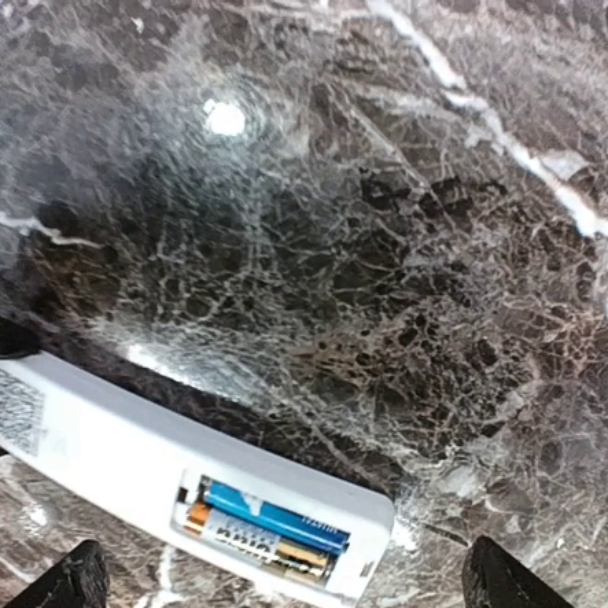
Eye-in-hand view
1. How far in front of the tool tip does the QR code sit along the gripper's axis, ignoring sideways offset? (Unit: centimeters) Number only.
5.3
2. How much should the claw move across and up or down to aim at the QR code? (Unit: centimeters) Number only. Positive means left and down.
(+9.3, -0.4)
